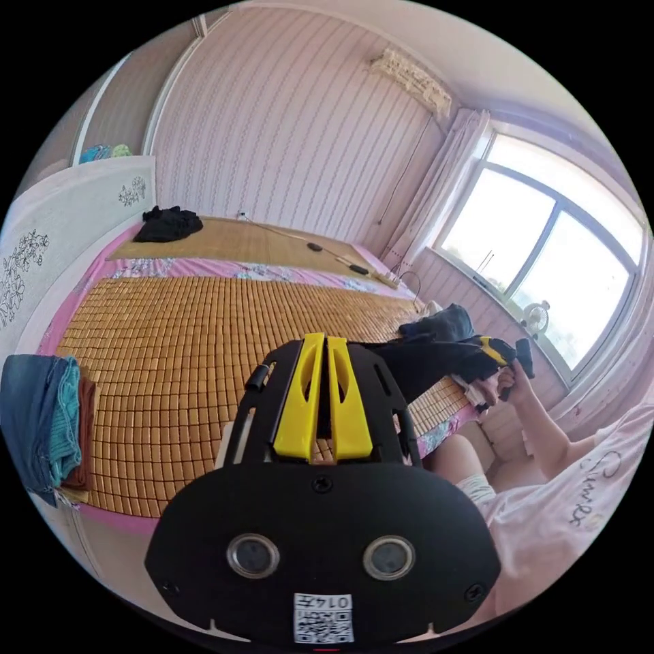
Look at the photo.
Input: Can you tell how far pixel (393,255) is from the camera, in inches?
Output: About 84.4 inches.
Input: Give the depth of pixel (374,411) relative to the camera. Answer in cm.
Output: It's roughly 7.3 centimeters from the lens.
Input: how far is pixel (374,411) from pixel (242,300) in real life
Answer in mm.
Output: Just about 757 millimeters.
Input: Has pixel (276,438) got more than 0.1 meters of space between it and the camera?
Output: no
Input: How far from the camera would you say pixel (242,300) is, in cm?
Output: Its depth is about 71.5 centimeters.
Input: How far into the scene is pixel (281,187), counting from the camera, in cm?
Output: It's 140.2 centimeters away.
